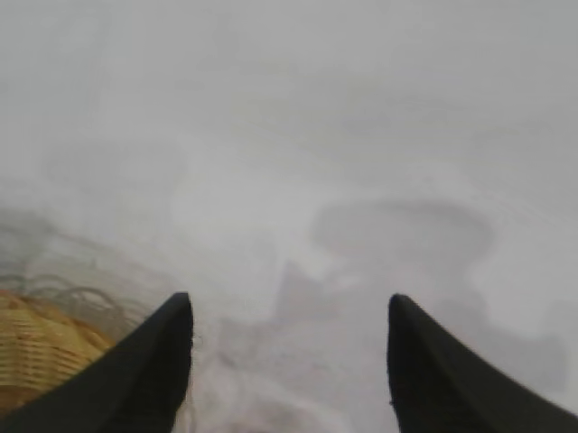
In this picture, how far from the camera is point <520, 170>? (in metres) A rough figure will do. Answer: 0.22 m
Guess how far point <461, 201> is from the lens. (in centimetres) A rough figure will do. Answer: 23 cm
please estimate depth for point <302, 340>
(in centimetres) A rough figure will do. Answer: 23 cm
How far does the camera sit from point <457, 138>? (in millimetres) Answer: 231 mm
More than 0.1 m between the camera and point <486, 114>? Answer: Yes
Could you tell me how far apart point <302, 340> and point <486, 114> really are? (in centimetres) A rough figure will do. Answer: 14 cm
